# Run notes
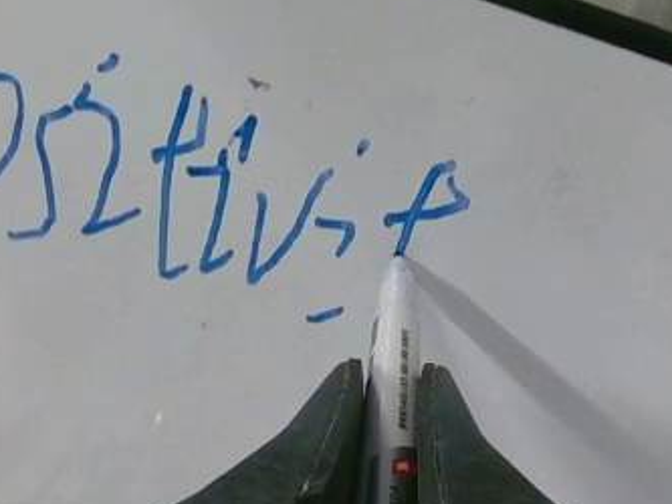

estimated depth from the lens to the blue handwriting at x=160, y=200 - 21 centimetres
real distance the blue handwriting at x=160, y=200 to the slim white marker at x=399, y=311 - 8 centimetres
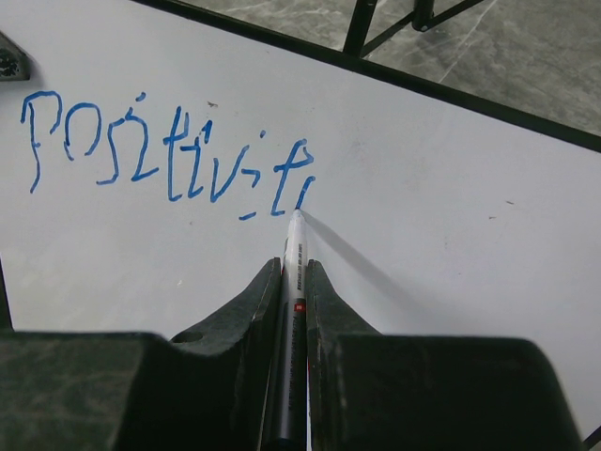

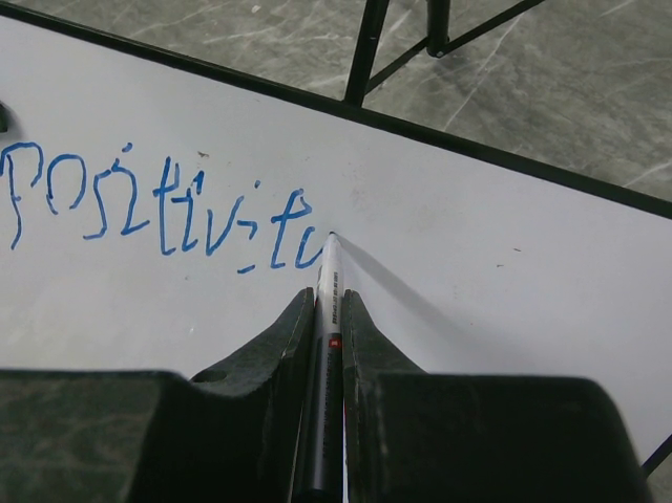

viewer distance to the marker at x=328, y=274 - 16 centimetres
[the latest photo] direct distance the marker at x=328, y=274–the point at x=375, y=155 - 6 centimetres
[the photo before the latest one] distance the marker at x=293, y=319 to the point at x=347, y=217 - 9 centimetres
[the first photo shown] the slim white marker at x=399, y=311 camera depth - 16 centimetres
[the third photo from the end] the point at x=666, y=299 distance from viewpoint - 17 centimetres
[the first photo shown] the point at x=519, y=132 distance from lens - 17 centimetres
